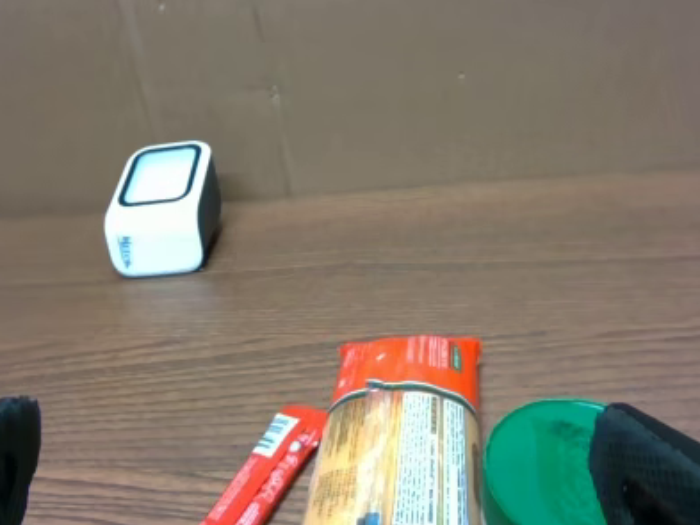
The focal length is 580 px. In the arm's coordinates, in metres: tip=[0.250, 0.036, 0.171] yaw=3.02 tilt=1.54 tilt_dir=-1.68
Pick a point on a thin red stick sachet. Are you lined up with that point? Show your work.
Thin red stick sachet: at (266, 479)
Going straight down, the gripper lands: below the image
Error right in the image ≈ -0.055 m
Error up in the image ≈ 0.136 m
Image right, in the arm's axes = (cos(yaw), sin(yaw)) = (cos(3.02), sin(3.02)) = (-0.993, 0.121)
Image up, in the arm's axes = (-sin(yaw), cos(yaw)) = (-0.121, -0.993)
Move = error right * image right + error up * image up = -0.055 * (-0.993, 0.121) + 0.136 * (-0.121, -0.993) = (0.038, -0.142) m
New position = tip + move = (0.250, 0.036) + (0.038, -0.142) = (0.288, -0.106) m
Length of the move = sqrt(0.038^2 + (-0.142)^2) = 0.147 m
Lined up (within 0.02 m)? 0.147 >= 0.02, so no
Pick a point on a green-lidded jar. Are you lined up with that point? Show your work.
Green-lidded jar: at (556, 470)
Going straight down, the gripper lands: below the image
Error right in the image ≈ 0.064 m
Error up in the image ≈ 0.066 m
Image right, in the arm's axes = (cos(yaw), sin(yaw)) = (cos(3.02), sin(3.02)) = (-0.993, 0.121)
Image up, in the arm's axes = (-sin(yaw), cos(yaw)) = (-0.121, -0.993)
Move = error right * image right + error up * image up = 0.064 * (-0.993, 0.121) + 0.066 * (-0.121, -0.993) = (-0.072, -0.058) m
New position = tip + move = (0.250, 0.036) + (-0.072, -0.058) = (0.178, -0.022) m
Length of the move = sqrt((-0.072)^2 + (-0.058)^2) = 0.092 m
Lined up (within 0.02 m)? 0.092 >= 0.02, so no
